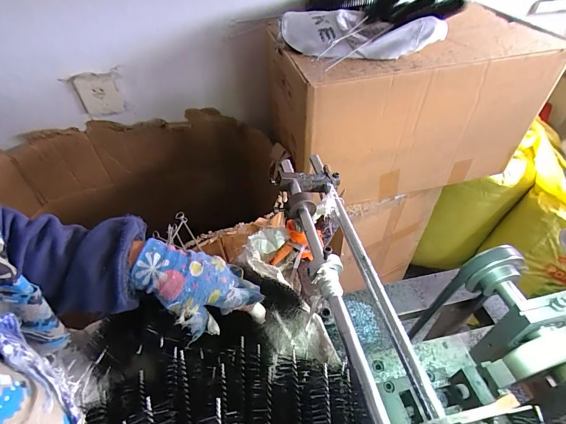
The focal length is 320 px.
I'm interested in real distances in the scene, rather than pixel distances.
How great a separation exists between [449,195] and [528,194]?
0.194 m

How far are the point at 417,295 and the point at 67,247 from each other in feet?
1.447

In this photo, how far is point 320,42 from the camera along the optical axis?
60.6cm

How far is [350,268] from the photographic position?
2.896 ft

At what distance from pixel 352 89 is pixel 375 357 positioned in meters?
0.411

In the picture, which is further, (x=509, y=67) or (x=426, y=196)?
(x=426, y=196)

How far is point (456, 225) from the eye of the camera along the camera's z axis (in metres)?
1.018

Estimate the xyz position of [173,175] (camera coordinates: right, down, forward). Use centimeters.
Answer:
(-34.5, -11.6, 101.1)

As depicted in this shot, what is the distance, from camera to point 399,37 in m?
0.563

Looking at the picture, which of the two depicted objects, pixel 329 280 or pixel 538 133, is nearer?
pixel 329 280

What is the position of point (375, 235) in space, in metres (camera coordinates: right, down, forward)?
(0.237, 0.061, 0.824)

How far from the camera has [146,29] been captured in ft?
2.425

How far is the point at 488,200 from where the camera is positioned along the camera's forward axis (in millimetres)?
934

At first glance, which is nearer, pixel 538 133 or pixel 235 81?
pixel 235 81

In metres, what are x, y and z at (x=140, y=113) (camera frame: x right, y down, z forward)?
(-0.379, -0.263, 0.857)

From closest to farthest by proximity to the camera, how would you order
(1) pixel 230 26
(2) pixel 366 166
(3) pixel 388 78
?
(3) pixel 388 78
(2) pixel 366 166
(1) pixel 230 26

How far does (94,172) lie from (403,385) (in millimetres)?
966

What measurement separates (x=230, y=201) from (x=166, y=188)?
0.676 ft

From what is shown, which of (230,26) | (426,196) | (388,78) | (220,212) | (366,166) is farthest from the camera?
(220,212)

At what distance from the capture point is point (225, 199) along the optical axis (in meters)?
1.072

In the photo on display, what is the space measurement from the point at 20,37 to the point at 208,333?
2.615ft

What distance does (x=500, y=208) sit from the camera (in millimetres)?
933

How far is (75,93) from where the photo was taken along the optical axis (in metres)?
0.793
